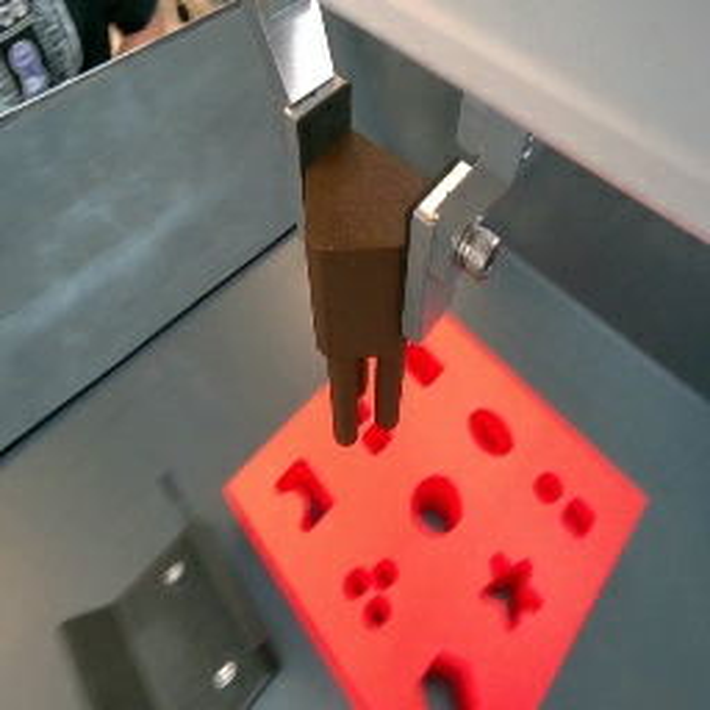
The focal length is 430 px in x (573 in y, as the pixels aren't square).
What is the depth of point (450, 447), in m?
0.351
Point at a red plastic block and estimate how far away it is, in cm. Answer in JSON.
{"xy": [467, 547], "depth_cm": 31.3}
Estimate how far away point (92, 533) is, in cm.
37.7
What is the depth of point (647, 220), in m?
0.402
